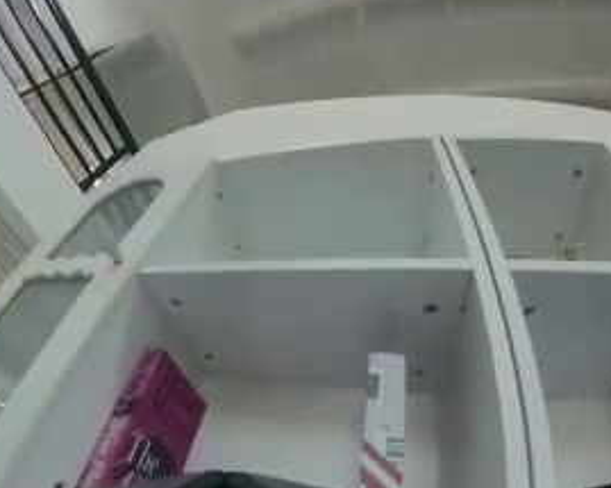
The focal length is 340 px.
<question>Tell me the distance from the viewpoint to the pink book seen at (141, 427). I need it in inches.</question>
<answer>13.2in</answer>
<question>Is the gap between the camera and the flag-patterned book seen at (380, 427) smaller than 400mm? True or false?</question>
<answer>true</answer>
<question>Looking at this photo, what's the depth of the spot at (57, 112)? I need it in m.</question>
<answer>2.038m</answer>
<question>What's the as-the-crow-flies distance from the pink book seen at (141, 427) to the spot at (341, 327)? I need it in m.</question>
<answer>0.273m</answer>
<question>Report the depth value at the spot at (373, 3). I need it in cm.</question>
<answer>346.6cm</answer>
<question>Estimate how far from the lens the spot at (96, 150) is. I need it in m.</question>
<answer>2.225m</answer>
